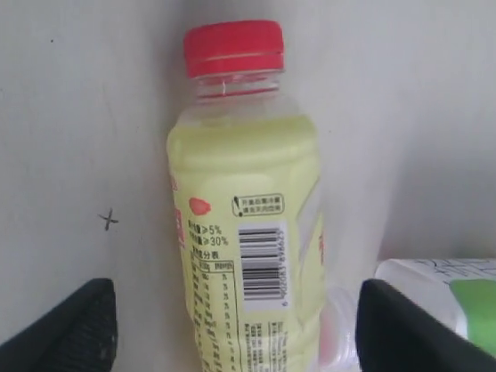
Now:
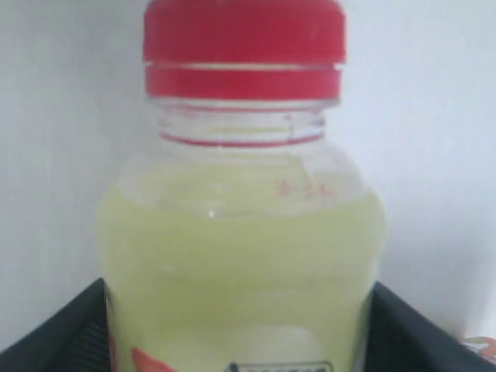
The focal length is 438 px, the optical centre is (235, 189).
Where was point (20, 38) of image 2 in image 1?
out of view
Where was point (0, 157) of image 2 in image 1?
[60, 46]
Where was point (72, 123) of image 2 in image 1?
[120, 17]
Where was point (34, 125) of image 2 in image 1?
[87, 17]
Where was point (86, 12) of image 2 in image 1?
out of view
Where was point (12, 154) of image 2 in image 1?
[69, 43]
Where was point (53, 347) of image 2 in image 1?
on the gripper
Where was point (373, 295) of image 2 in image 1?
on the gripper
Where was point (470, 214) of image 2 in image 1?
out of view
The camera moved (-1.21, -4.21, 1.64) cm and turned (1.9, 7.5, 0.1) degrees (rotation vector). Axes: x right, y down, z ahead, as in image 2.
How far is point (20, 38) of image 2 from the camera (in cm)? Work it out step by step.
In image 1: out of view, so can't triangulate
Depth by eye ≈ 15.3 cm
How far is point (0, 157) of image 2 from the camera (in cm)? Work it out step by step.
In image 1: (60, 46)
Lens distortion: small
Without the rotation = (60, 46) rotated by (-1.9, -7.5, -0.1) degrees = (-9, 54)
Parallax in y = 54 - 157 = -103 px
Pixels from centre = 54 - 189 = -135 px
Depth = (focal length × move down - pixels from centre × move ahead) / parallax = (438 × (-4.21) - (-135) × 1.64) / (-103) = (-1843.98 - (-221.4)) / (-103) = -1622.58 / (-103) = 15.8 cm
